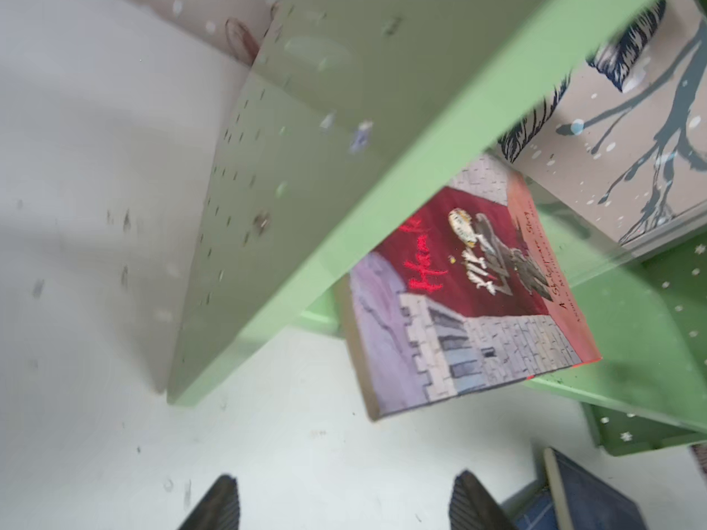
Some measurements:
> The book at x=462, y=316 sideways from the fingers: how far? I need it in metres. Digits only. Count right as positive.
0.052
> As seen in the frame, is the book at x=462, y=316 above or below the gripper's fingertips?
above
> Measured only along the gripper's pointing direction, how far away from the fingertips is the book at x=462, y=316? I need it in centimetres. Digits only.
7.7
